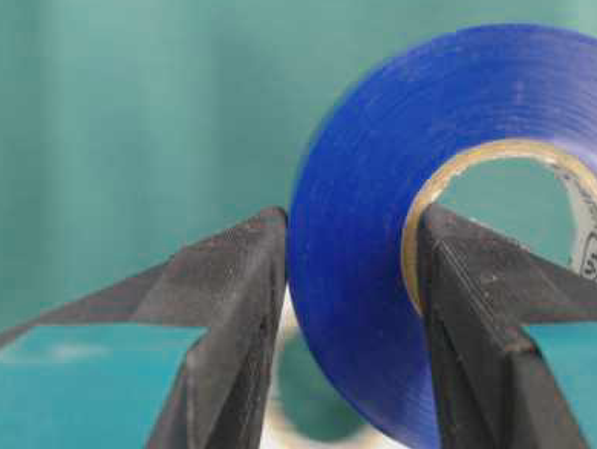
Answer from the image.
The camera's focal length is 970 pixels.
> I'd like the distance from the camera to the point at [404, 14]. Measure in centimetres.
26.0 centimetres.
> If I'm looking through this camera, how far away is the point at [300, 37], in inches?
10.2 inches.
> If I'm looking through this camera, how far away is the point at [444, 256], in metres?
0.125 metres.
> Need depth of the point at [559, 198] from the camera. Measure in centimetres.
25.5 centimetres.
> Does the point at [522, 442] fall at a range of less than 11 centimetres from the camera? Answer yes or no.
Yes.
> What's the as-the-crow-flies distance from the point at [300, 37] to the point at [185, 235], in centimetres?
6.1 centimetres.
